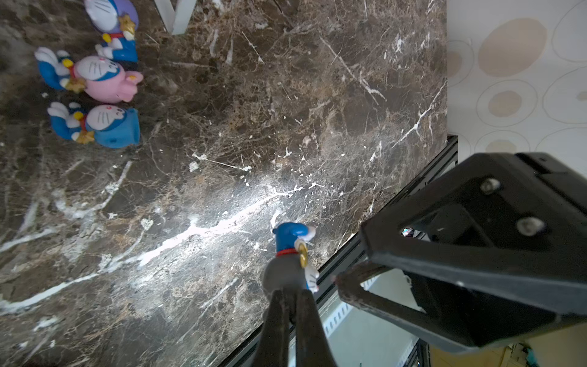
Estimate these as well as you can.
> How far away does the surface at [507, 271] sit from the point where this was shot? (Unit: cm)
7.2
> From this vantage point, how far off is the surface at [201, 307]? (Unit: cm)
22.8
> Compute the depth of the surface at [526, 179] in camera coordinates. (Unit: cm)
9.0
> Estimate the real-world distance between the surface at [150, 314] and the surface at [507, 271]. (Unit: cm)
26.5
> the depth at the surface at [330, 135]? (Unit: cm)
30.4
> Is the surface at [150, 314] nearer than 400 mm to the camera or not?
yes
